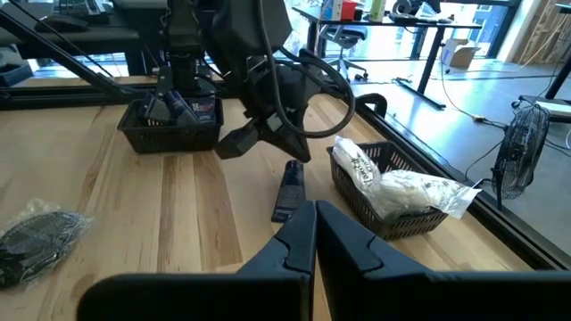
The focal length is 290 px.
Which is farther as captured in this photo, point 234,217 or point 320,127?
point 320,127

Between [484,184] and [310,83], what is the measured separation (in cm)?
194.9

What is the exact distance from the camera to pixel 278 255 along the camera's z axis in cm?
6.4

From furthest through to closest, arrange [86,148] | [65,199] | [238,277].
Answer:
[86,148], [65,199], [238,277]

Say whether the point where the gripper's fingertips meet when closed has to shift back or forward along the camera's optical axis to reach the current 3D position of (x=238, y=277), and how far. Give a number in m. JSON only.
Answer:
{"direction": "back", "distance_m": 0.075}

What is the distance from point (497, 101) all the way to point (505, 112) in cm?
31.5

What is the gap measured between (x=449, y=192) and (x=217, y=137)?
1.119 ft

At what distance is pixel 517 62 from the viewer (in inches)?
172.54

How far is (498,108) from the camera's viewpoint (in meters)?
2.947

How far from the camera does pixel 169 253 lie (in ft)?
1.019

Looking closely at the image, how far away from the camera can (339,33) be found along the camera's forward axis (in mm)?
3026

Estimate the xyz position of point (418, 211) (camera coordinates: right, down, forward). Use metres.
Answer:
(0.143, 0.058, 0.324)

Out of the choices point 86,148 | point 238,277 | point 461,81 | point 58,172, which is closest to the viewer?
point 238,277

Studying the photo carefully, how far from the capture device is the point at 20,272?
27.1cm

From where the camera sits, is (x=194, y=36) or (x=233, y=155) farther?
(x=194, y=36)

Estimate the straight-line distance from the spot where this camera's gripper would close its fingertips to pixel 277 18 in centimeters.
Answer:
23.0

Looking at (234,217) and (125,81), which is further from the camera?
(125,81)

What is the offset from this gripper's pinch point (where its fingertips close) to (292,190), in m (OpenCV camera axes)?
(-0.009, 0.022, 0.278)

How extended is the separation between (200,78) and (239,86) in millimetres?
371

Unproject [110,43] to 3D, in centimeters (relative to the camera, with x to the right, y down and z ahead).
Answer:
(-53.3, -34.4, 84.4)

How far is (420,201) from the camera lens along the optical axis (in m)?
0.309

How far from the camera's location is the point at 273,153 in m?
0.493

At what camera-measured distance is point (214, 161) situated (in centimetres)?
46.0

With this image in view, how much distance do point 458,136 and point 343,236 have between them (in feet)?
8.841

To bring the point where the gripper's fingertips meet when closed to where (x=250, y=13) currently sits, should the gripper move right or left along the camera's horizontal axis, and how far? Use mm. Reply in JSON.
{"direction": "left", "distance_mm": 48}

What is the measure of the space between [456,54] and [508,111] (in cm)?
117.2

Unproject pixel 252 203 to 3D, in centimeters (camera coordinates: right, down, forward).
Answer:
(-5.2, 5.8, 38.6)
